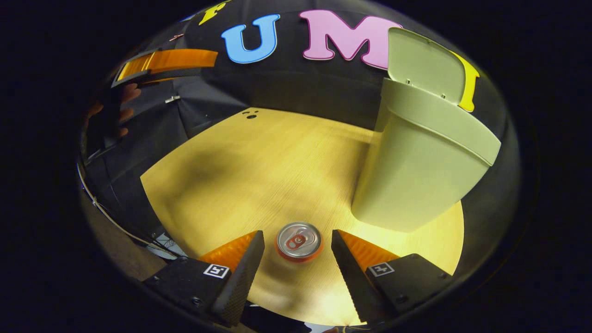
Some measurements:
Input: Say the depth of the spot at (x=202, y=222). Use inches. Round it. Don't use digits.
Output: Ten inches.
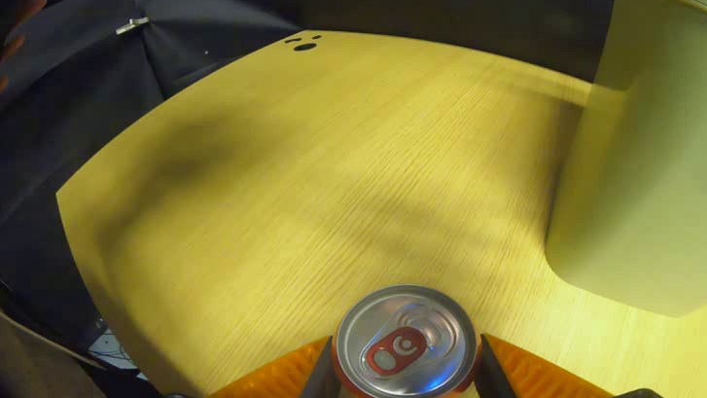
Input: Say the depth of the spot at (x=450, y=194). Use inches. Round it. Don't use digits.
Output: Eleven inches.
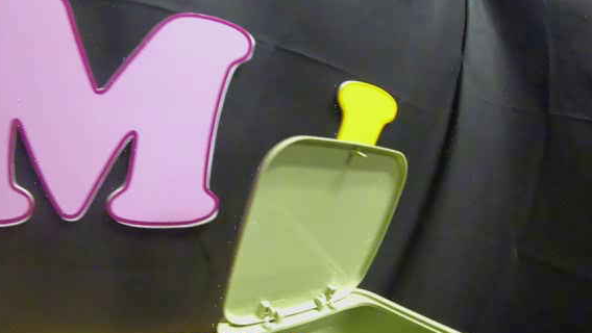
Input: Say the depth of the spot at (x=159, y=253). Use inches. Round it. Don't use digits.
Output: Sixteen inches.
